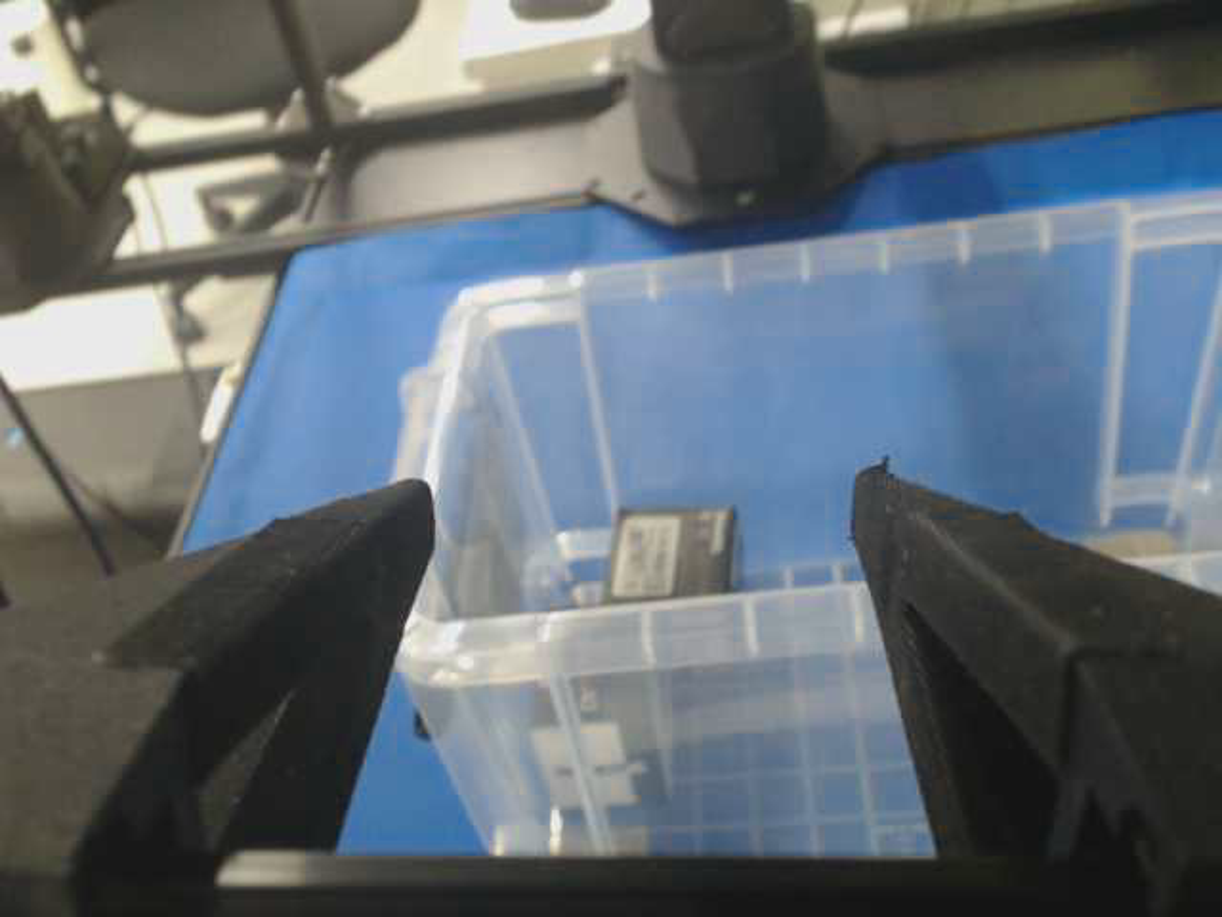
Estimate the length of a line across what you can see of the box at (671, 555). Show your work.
True size ≈ 5.2 cm
Endpoints: (611, 555), (734, 555)
Apparent size = 734 − 611 = 123 px
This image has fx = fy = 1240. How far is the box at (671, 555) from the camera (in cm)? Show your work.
Depth = focal length × true size / apparent size = 1240 × 5.2 / 123 = 52.4 cm
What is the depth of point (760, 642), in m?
0.347
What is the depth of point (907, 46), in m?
0.845
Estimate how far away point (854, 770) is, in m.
0.400
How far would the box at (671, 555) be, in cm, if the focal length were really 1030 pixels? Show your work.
Depth = focal length × true size / apparent size = 1030 × 5.2 / 123 = 43.5 cm
